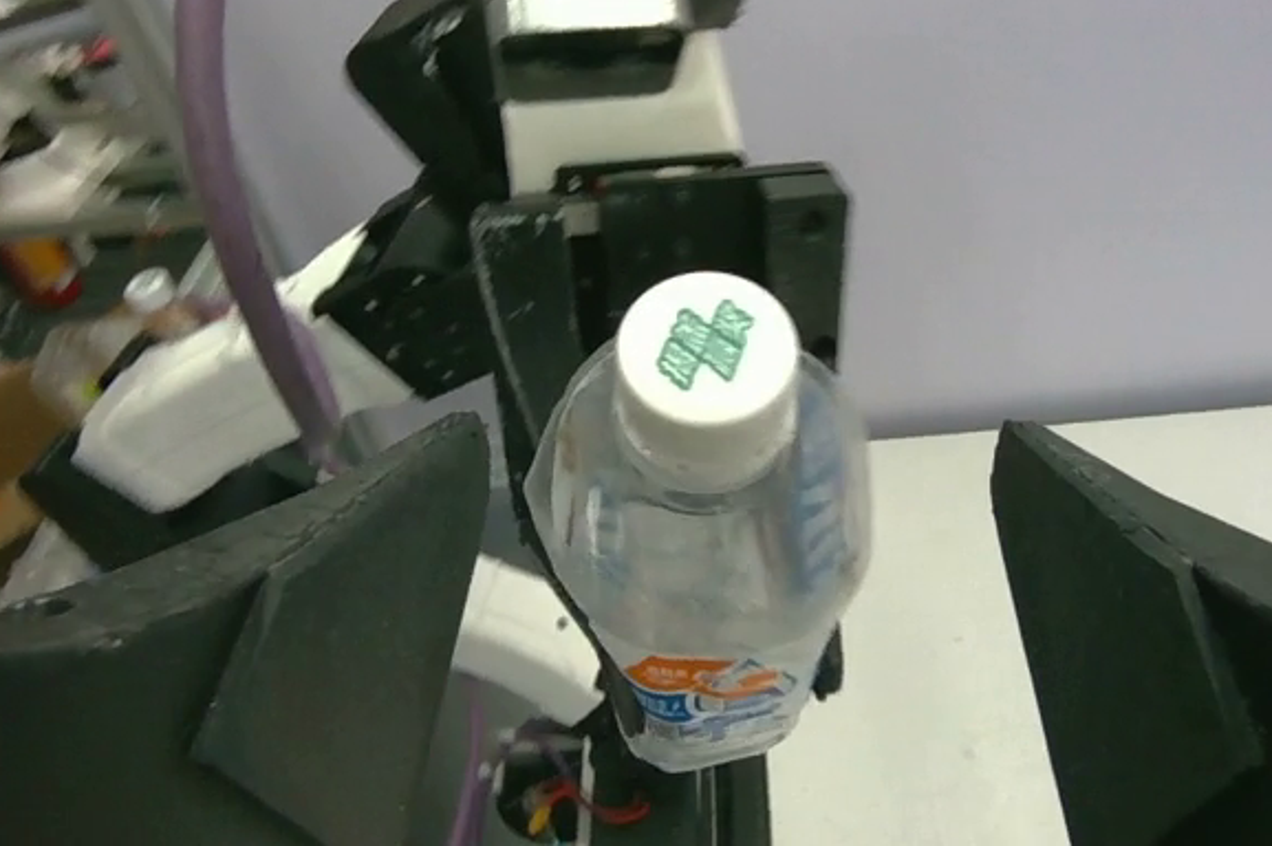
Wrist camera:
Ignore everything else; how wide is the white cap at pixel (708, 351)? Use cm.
About 2.8cm, judging by the image.
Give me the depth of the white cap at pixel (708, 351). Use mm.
Estimated at 152mm.
